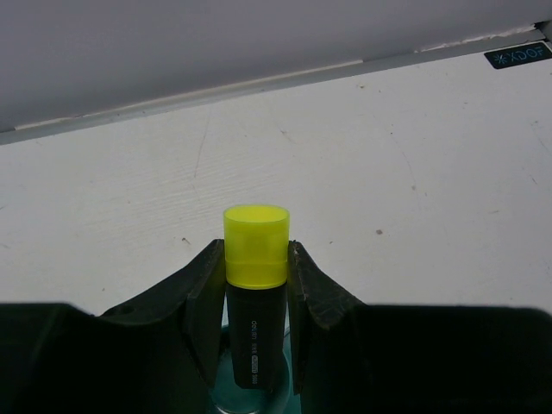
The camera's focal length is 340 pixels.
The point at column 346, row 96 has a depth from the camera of forty-four centimetres.
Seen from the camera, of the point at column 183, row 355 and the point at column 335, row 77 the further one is the point at column 335, row 77.
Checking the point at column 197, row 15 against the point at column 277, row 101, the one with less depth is the point at column 197, row 15.
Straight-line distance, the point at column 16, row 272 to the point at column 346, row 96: forty-two centimetres.
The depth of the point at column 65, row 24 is thirty-two centimetres.
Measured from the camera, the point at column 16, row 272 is thirty-three centimetres away.
